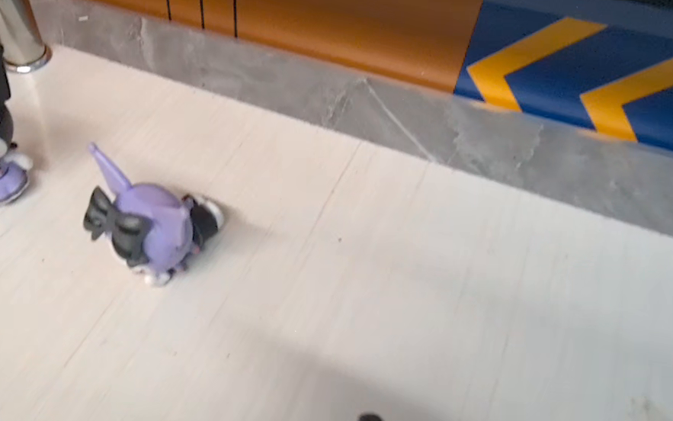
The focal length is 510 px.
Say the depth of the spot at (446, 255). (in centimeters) 23.4
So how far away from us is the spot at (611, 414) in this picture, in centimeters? 19.4
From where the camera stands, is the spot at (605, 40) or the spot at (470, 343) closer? spot at (470, 343)
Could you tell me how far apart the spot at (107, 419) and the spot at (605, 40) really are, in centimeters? 39.8
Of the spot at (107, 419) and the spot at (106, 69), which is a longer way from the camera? spot at (106, 69)
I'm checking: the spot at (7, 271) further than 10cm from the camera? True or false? True.
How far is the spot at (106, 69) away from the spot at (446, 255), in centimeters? 22.2
